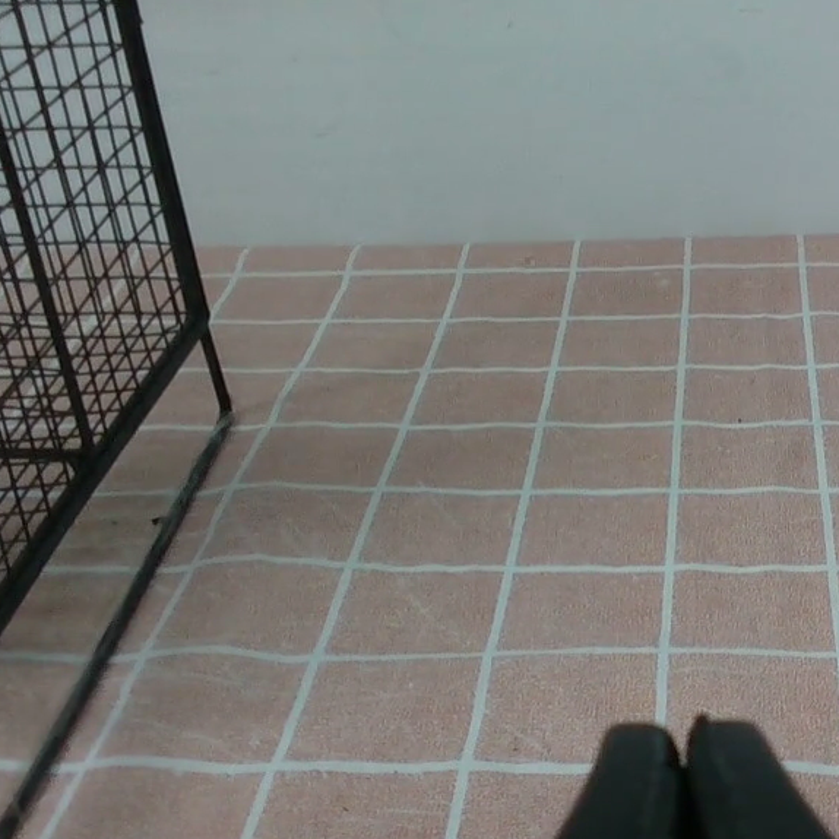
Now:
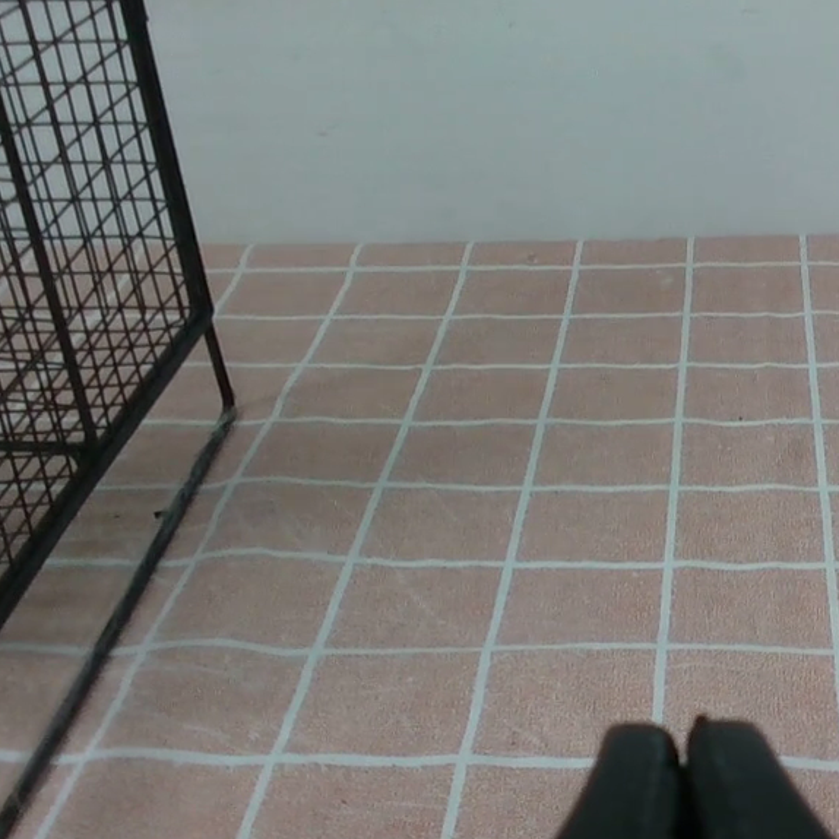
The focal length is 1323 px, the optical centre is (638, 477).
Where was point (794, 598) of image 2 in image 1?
[796, 601]
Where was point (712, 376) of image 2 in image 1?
[711, 378]
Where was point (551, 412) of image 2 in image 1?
[550, 415]
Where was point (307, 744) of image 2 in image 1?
[308, 751]
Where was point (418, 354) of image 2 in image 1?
[416, 357]
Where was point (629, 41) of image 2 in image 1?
[625, 42]
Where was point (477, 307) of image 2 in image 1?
[474, 310]
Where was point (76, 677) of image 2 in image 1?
[75, 685]
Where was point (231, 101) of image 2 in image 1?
[226, 104]
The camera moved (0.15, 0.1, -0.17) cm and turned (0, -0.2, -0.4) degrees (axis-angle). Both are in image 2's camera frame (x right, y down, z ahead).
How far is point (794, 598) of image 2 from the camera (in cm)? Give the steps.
Same point in image 1: (796, 601)
Lens distortion: small
Corrected for the turn = (796, 601) rotated by (0, 0.2, 0.4) degrees = (800, 602)
Parallax in x = 800 - 794 = 6 px, too small to triangulate
Estimated depth ≈ 40.9 cm
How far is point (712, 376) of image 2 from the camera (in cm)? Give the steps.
Same point in image 1: (711, 378)
Lens distortion: small
Corrected for the turn = (711, 378) rotated by (0, 0.2, 0.4) degrees = (716, 379)
Parallax in x = 716 - 712 = 4 px, too small to triangulate
Estimated depth ≈ 51.8 cm
